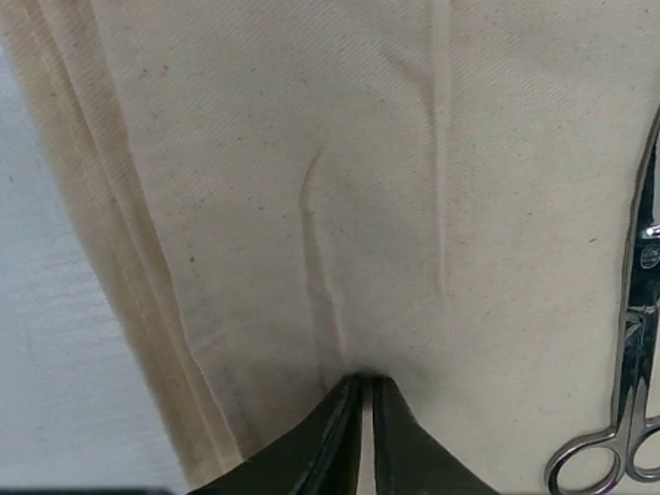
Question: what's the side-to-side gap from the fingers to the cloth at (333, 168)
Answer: Should be 0.6 cm left.

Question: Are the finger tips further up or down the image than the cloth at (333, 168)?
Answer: The finger tips are further down in the image.

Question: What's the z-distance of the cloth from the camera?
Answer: It's 11.7 cm away.

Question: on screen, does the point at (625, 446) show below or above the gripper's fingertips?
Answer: The point at (625, 446) appears below the gripper's fingertips in the picture.

